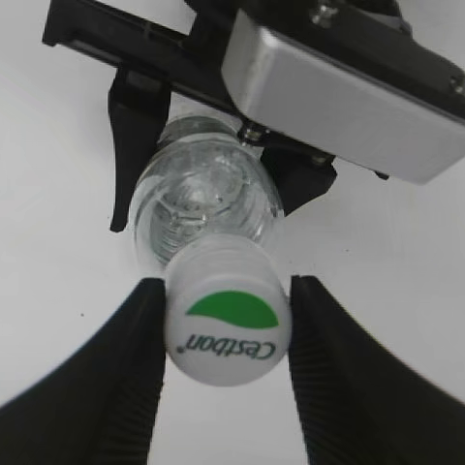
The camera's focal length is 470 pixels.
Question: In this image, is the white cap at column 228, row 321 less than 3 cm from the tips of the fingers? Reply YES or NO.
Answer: YES

